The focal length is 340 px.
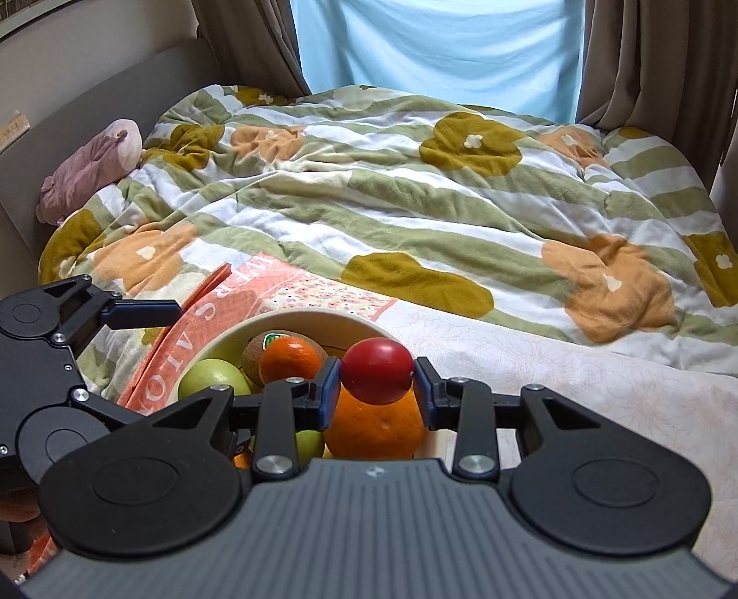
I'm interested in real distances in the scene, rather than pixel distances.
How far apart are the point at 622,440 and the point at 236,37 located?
63.85 inches

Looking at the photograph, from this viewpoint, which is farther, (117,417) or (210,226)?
(210,226)

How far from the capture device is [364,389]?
13.1 cm

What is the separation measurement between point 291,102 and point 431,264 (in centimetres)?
107.1

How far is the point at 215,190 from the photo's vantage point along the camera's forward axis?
2.695 feet

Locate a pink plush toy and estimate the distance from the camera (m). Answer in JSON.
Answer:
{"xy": [92, 166], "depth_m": 0.696}

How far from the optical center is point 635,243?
543 millimetres

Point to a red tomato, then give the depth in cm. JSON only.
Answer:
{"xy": [376, 375], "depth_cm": 12.9}

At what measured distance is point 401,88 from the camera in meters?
1.254

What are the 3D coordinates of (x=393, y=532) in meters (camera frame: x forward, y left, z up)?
(0.041, -0.003, -0.037)

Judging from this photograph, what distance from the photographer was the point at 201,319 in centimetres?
30.2

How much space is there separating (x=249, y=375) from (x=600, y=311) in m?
0.517

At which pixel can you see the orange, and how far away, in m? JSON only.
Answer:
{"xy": [373, 429], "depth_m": 0.176}

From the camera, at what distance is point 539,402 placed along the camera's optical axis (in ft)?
0.262

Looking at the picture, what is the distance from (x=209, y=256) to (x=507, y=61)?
3.972 ft

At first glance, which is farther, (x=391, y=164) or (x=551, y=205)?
(x=391, y=164)

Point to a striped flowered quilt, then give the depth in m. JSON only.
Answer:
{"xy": [415, 208], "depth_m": 0.685}

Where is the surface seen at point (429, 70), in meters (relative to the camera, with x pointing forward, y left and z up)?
(1.164, -0.226, 0.846)

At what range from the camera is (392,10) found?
1022mm

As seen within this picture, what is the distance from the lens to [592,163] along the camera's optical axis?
2.509 feet
